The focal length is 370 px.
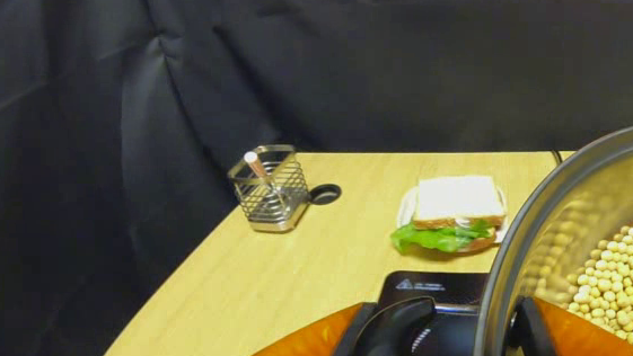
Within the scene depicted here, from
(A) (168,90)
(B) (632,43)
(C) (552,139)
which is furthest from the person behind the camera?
(A) (168,90)

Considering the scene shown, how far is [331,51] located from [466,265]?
0.460m

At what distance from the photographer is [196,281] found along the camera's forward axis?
0.401m

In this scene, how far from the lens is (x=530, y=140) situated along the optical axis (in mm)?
526

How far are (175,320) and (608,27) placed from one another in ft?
2.324

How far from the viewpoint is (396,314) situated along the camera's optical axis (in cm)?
13.1

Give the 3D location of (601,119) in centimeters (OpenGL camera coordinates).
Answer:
(45.6, 10.1, -43.5)

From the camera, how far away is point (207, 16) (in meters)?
0.657

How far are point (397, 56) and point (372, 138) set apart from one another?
0.653 feet

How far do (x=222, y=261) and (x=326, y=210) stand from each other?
0.163 metres

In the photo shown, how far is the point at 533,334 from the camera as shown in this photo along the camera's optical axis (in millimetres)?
96

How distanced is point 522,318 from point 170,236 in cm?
73.9

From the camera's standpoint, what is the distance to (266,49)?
65.9 centimetres

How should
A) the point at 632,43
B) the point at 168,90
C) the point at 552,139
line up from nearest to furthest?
the point at 632,43, the point at 552,139, the point at 168,90

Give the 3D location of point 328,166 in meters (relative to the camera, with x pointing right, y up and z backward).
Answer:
(0.021, 0.023, -0.612)

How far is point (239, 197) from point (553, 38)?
0.510 meters

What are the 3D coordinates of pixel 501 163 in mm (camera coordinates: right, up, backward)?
(288, 22, -505)

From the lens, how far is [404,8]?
0.479 metres

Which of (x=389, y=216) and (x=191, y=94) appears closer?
(x=389, y=216)

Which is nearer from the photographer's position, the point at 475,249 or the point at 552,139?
the point at 475,249

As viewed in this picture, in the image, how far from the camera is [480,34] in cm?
45.0

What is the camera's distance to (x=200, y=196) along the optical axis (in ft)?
2.525

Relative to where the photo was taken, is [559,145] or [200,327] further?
[559,145]
